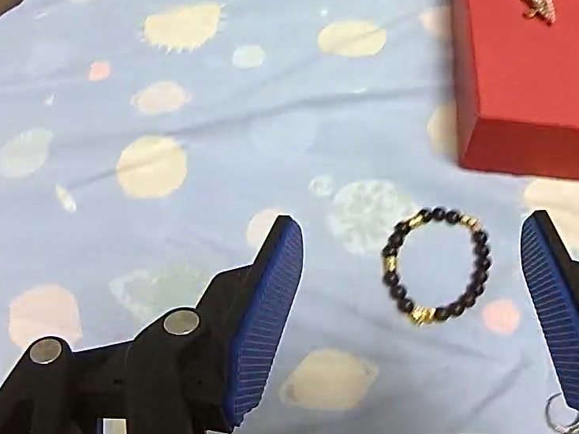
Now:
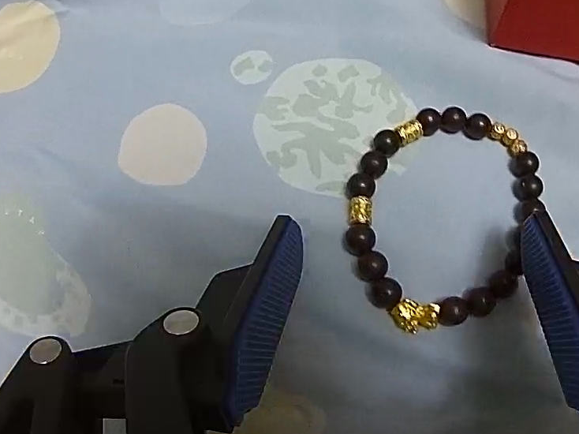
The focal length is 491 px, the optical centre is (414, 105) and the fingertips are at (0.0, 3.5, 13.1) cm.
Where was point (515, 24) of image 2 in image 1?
[475, 154]
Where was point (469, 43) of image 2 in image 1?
[447, 167]
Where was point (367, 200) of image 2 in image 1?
[394, 258]
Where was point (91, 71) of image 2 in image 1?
[218, 187]
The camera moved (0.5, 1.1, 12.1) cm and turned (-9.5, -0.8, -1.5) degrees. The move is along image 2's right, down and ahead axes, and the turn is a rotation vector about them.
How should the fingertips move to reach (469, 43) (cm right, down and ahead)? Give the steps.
Same point in image 1: (447, 167)
Lens distortion: small
Corrected for the turn = (447, 167) rotated by (9.5, 0.8, 1.5) degrees = (453, 86)
Shift in y = 86 − 43 = 43 px
Pixels from centre = 86 − 105 = -19 px
Depth = (focal length × move down − pixels from centre × move ahead) ÷ shift = (491 × 1.1 − (-19) × 12.1) ÷ 43 = (540.1 − (-229.9)) ÷ 43 = 770 ÷ 43 = 17.9 cm
Right of the camera = (x − centre x) × depth ÷ focal length = (469 − 414) × 17.9 ÷ 491 = 2.0 cm
Down from the camera = (y − centre y) × depth ÷ focal length = (43 − 105) × 17.9 ÷ 491 = -2.3 cm
Offset = (right, down, depth) − fingertips = (2.0, -2.3, 17.9) − (0.0, 3.5, 13.1) = (2.0, -5.8, 4.8) cm
Would closing now pinch that exact spot? no
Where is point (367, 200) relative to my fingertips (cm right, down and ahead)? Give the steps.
Same point in image 1: (394, 258)
Lens distortion: small
Corrected for the turn = (394, 258) rotated by (9.5, 0.8, 1.5) degrees = (399, 172)
Shift in x = 399 − 367 = 32 px
Pixels from centre = 399 − 414 = -15 px
Depth = (focal length × move right − pixels from centre × move ahead) ÷ shift = (491 × 0.5 − (-15) × 12.1) ÷ 32 = (245.5 − (-181.5)) ÷ 32 = 427 ÷ 32 = 13.3 cm
Right of the camera = (x − centre x) × depth ÷ focal length = (367 − 414) × 13.3 ÷ 491 = -1.3 cm
Down from the camera = (y − centre y) × depth ÷ focal length = (200 − 105) × 13.3 ÷ 491 = 2.6 cm
Offset = (right, down, depth) − fingertips = (-1.3, 2.6, 13.3) − (0.0, 3.5, 13.1) = (-1.3, -0.9, 0.2) cm
Would closing now pinch that exact spot? maybe
